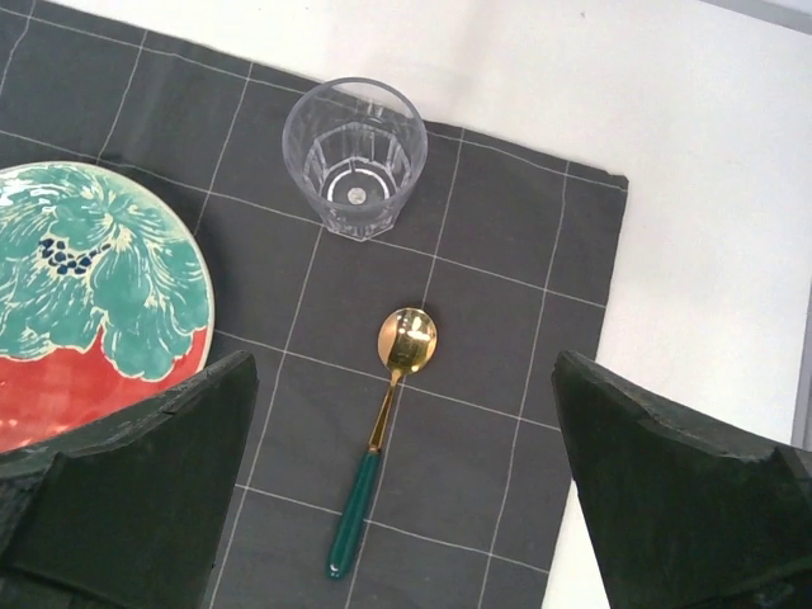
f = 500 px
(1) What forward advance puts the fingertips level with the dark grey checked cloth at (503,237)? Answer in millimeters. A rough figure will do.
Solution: 195 mm
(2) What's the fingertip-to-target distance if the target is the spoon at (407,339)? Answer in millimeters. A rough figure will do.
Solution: 191 mm
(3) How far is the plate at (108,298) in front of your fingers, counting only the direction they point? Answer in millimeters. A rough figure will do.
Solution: 135 mm
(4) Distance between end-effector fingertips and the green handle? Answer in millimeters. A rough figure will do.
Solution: 230 mm
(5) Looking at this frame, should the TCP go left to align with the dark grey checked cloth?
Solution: No
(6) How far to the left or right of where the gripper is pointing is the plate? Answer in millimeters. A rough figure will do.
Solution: 204 mm to the left
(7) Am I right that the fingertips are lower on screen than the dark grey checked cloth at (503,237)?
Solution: Yes
